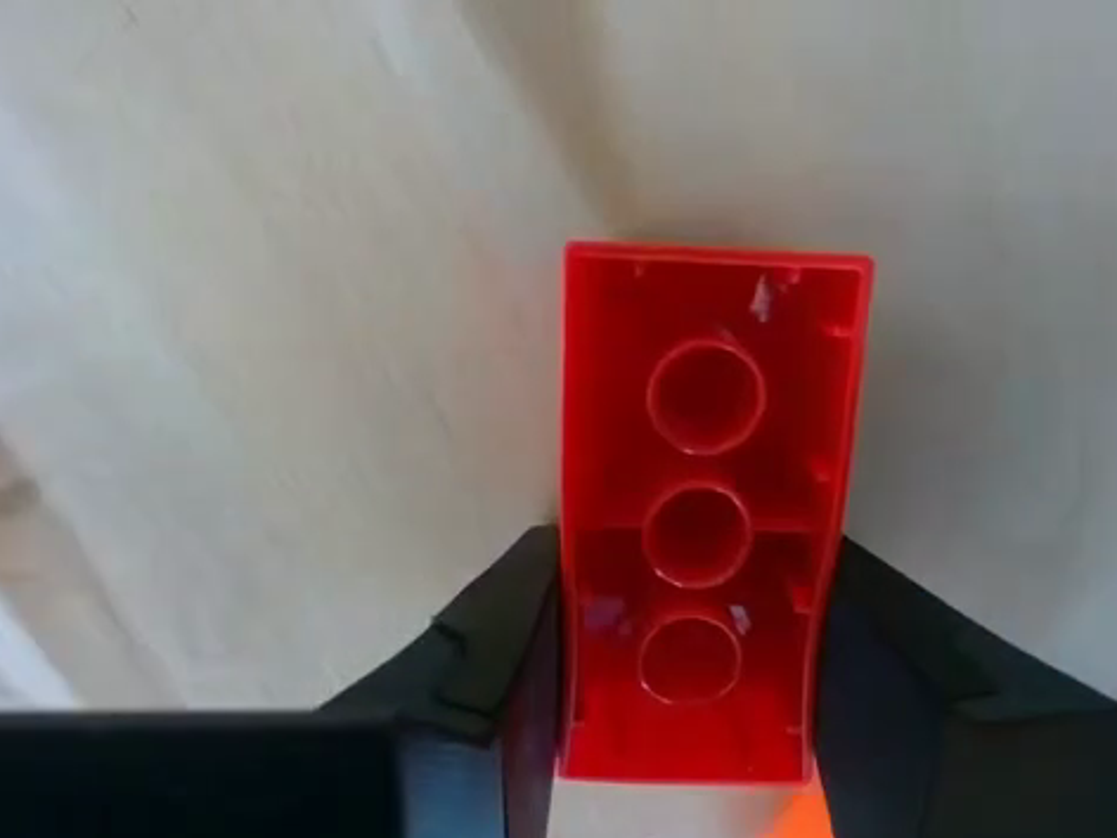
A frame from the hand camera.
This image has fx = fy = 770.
object length the red block: 0.061 metres
the red block width across: 0.030 metres
